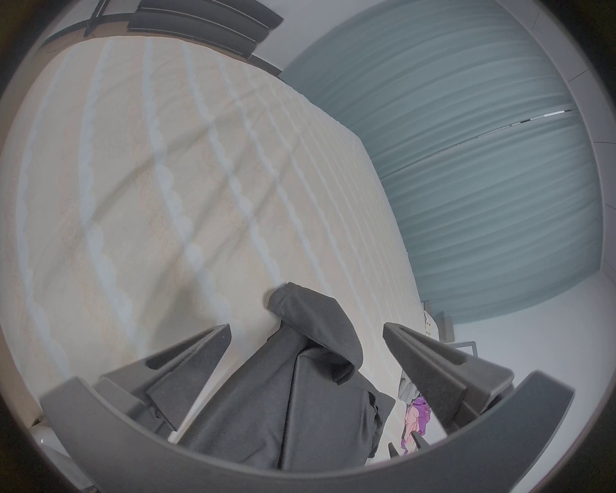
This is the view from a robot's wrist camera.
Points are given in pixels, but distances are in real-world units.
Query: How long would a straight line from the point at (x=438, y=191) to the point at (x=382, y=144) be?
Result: 23.7 in
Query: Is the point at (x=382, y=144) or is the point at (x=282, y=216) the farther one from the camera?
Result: the point at (x=382, y=144)
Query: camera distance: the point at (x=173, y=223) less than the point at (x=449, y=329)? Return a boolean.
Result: true
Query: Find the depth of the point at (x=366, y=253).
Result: 17.3 in
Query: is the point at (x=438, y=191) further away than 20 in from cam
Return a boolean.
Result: true
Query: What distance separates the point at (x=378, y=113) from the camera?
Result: 43.4 in
